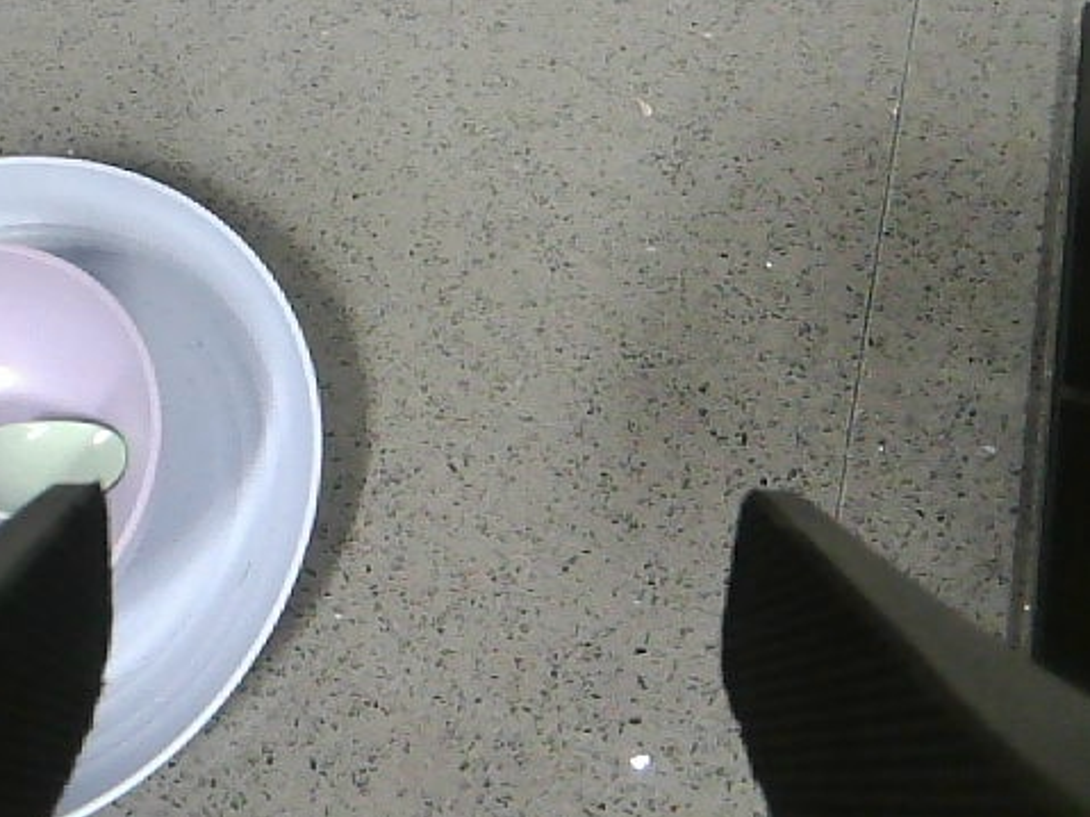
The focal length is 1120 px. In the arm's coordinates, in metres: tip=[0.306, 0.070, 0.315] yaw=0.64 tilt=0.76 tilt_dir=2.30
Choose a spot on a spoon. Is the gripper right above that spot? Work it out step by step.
Spoon: pixel (10, 460)
Spot straight below the gripper: (480, 683)
Offset right in the picture ≈ -0.149 m
Offset up in the picture ≈ 0.065 m
Picture right, in the arm's axes = (cos(yaw), sin(yaw)) = (cos(0.64), sin(0.64)) = (0.802, 0.597)
Picture up, in the arm's axes = (-sin(yaw), cos(yaw)) = (-0.597, 0.802)
Move = offset right × picture right + offset up × picture up = -0.149 × (0.802, 0.597) + 0.065 × (-0.597, 0.802) = (-0.158, -0.037) m
New position = tip + move = (0.306, 0.070) + (-0.158, -0.037) = (0.148, 0.033) m
Distance to move = √((-0.158)² + (-0.037)²) = 0.162 m
Lined up (within 0.02 m)? 0.162 ≥ 0.02, so no
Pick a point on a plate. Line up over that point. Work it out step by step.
Plate: pixel (208, 567)
Spot straight below the gripper: (480, 683)
Offset right in the picture ≈ -0.087 m
Offset up in the picture ≈ 0.034 m
Picture right, in the arm's axes = (cos(yaw), sin(yaw)) = (cos(0.64), sin(0.64)) = (0.802, 0.597)
Picture up, in the arm's axes = (-sin(yaw), cos(yaw)) = (-0.597, 0.802)
Move = offset right × picture right + offset up × picture up = -0.087 × (0.802, 0.597) + 0.034 × (-0.597, 0.802) = (-0.090, -0.025) m
New position = tip + move = (0.306, 0.070) + (-0.090, -0.025) = (0.216, 0.045) m
Distance to move = √((-0.090)² + (-0.025)²) = 0.093 m
Lined up before the move (within 0.02 m)? 0.093 ≥ 0.02, so no
